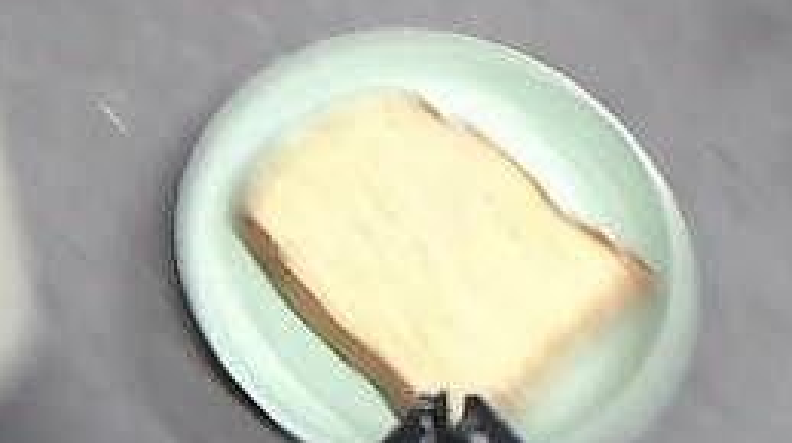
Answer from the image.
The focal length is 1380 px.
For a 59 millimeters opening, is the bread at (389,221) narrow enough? No.
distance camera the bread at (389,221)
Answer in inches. It's roughly 21.9 inches from the lens.
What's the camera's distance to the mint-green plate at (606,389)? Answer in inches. Somewhere near 21.3 inches.
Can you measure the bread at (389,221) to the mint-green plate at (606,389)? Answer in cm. Straight line: 10.8 centimeters.
